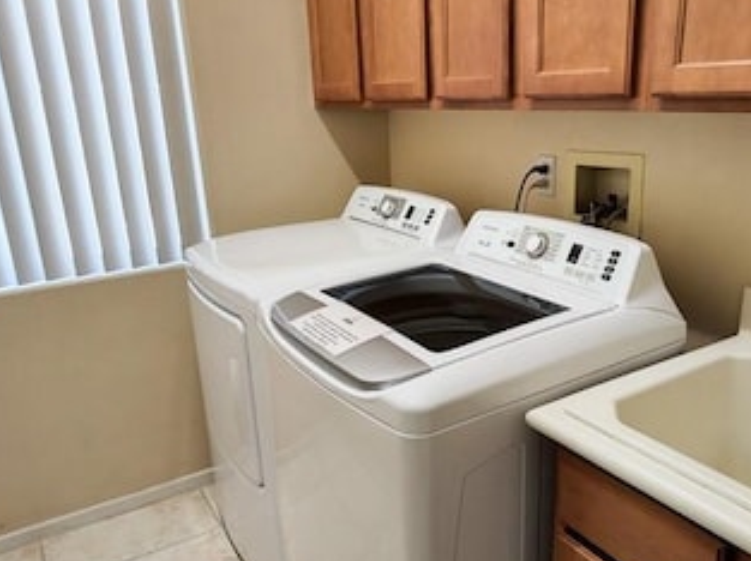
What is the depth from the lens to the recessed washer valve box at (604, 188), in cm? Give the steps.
Edges: (607, 151), (607, 228)
True size parallel to the image plane ≈ 20.7 cm
Size in pixels = 228 - 151 = 77 px
Focal length ≈ 630 px
Distance = focal length · true size / size in pixels = 630 · 20.7 / 77 = 169.4 cm
